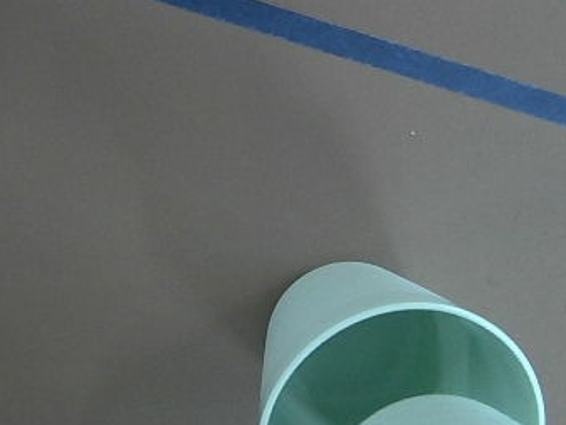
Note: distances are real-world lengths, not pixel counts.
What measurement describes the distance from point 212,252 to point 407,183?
0.242 ft

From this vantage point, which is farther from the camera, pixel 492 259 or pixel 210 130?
pixel 492 259

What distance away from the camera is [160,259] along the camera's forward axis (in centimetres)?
27.4

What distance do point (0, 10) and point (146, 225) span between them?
8.5 cm

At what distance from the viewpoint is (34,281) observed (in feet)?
0.886

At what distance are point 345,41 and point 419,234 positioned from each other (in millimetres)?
74

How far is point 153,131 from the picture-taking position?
0.265 meters

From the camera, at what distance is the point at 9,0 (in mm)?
252

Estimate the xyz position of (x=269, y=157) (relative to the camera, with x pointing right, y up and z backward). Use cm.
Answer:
(-0.5, 1.9, -27.2)

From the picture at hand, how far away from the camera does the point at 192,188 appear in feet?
0.888

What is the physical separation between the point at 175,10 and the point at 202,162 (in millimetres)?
51

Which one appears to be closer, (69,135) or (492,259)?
(69,135)

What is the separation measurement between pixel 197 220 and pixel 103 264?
0.118 ft

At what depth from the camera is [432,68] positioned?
0.894 ft

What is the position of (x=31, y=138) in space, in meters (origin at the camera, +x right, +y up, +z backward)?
(-0.084, 0.025, -0.261)

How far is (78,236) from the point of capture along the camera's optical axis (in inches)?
10.59

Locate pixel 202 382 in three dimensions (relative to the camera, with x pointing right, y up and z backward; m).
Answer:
(-0.029, -0.062, -0.285)

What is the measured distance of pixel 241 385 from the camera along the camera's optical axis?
0.940 feet

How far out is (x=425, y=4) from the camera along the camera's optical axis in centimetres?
26.9

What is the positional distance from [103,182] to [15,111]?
0.120 feet

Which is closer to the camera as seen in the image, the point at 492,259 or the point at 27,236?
the point at 27,236
